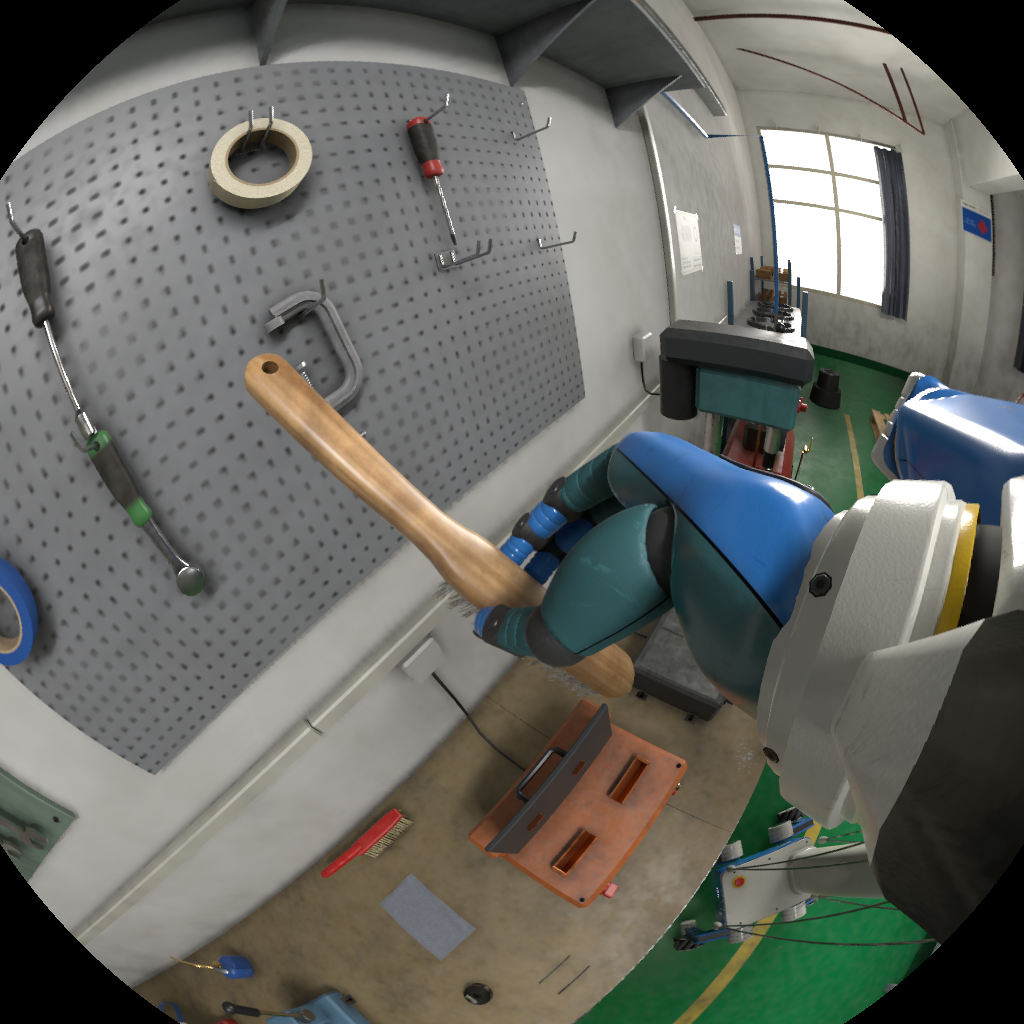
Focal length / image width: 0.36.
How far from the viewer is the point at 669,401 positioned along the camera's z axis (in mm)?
969

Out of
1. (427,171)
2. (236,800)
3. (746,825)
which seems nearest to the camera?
(427,171)

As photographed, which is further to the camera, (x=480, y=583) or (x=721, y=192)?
(x=721, y=192)

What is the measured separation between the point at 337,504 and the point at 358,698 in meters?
0.34

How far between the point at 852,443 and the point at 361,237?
13.656 feet

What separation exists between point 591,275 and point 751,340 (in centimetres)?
42.1

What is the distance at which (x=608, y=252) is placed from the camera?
763 mm

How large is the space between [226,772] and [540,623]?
2.205ft

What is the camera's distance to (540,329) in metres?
0.63

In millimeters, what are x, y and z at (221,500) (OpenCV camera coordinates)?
(-315, -12, 312)

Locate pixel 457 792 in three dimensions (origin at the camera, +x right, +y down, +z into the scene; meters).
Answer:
(-0.129, 0.665, 0.689)

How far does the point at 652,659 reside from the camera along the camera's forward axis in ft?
2.49

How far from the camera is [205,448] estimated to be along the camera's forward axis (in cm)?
28.4

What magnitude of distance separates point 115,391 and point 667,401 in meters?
1.16

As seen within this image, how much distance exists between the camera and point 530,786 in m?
0.53

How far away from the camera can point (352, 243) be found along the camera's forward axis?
0.33 metres

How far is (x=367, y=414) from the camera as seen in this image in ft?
1.41

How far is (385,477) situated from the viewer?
15.3cm

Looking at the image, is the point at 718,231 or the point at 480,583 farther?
the point at 718,231

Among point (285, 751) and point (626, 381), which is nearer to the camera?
point (285, 751)

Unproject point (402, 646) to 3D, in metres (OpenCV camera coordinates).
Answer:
(-0.188, 0.230, 0.583)

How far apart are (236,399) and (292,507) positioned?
0.476ft

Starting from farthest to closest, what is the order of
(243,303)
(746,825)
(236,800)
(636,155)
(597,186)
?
(746,825) → (636,155) → (597,186) → (236,800) → (243,303)
